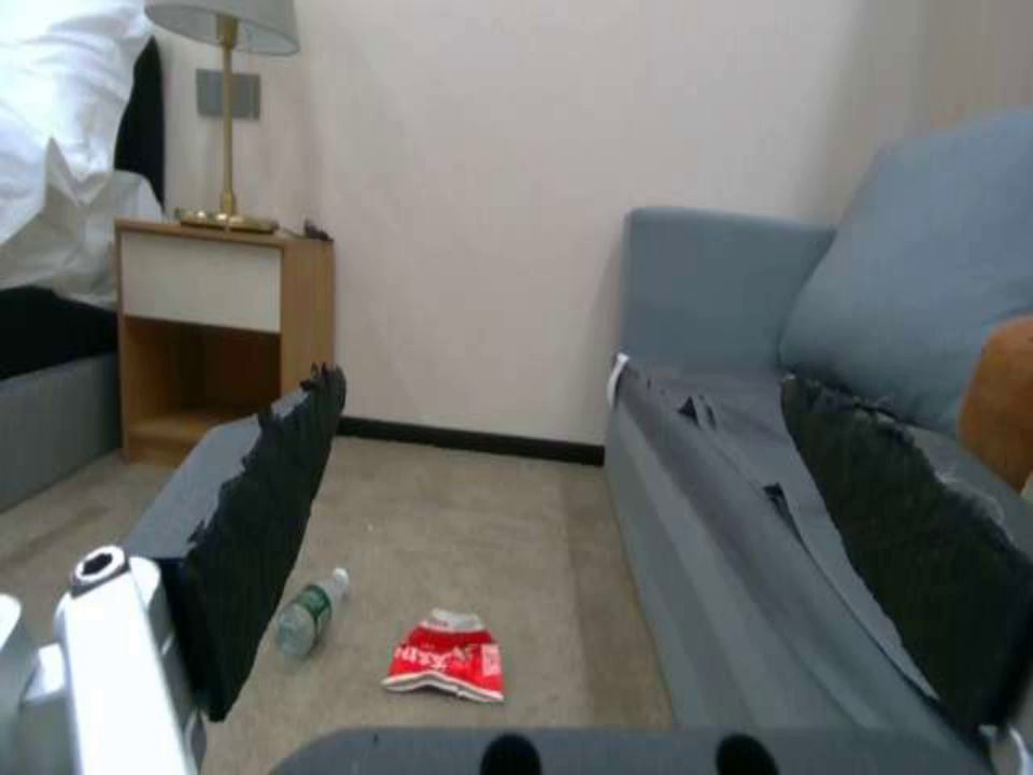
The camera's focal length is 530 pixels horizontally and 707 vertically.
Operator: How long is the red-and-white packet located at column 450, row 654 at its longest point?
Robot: 6.2 inches.
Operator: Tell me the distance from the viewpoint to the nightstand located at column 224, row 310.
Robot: 48.0 inches.
